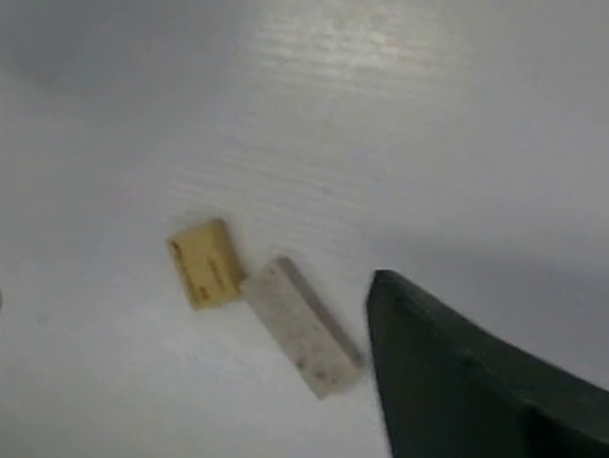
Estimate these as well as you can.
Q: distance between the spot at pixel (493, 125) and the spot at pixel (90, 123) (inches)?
Close to 6.5 inches.
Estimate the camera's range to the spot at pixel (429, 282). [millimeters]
Depth: 285 millimeters.
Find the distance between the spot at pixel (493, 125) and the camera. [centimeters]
Approximately 27.0 centimeters.
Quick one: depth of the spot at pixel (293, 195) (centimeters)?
29.6 centimeters.
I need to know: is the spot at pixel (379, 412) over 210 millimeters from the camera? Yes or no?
Yes
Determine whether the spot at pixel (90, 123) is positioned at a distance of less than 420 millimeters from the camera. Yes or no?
Yes
